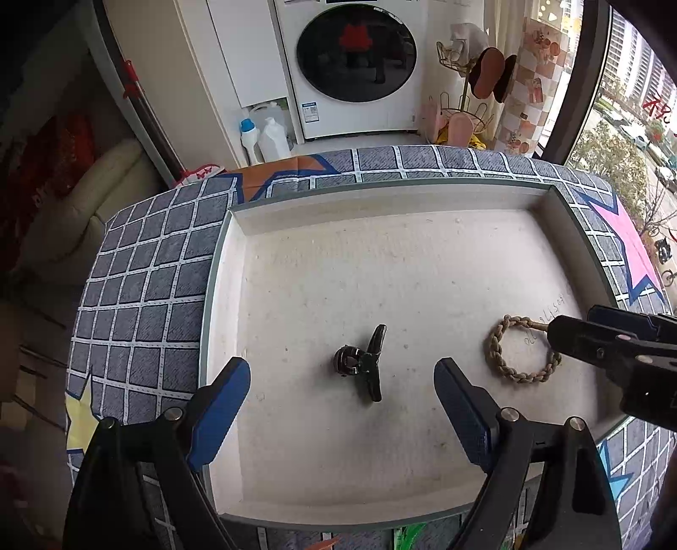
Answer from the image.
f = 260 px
Prompt: Depth to the spot at pixel (357,263), please. Report lengths in mm. Tell me briefly.
Response: Estimated at 187 mm.

Prompt: Camera-to-spot at pixel (158,184) range (mm)? Tell me briefly.
Response: Looks like 952 mm.

Prompt: distance camera the spot at pixel (438,94)
Report lengths in mm. Tell me briefly.
Response: 923 mm from the camera.

Prompt: how about the spot at pixel (483,292), is it farther than 300 mm from the camera
Response: No.

Prompt: How far from the camera would you say the spot at pixel (367,334) is (mm)? Tell me briefly.
Response: 162 mm, roughly.

Prompt: If I drew a straight line from the spot at pixel (367,334) to the spot at pixel (438,94), how long would it be (mm)? Tell me briefly.
Response: Approximately 1296 mm.

Prompt: Based on this photo, what's the distance between the spot at pixel (469,88) and the spot at pixel (484,303) (mm)? Answer in a sentence.
Response: It's about 1292 mm.

Prompt: Report the depth value at the spot at pixel (469,88). Report lengths in mm. Tell me briefly.
Response: Maybe 852 mm.

